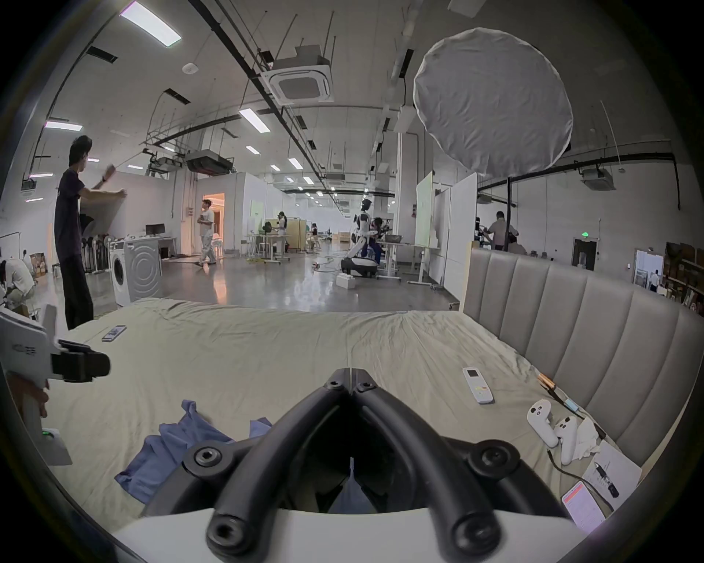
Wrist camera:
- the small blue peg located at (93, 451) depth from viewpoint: can't see any small blue peg
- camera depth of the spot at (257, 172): 6.66m
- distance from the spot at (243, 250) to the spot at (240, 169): 3.22m
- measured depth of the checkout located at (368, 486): checkout not found
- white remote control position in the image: (477, 385)
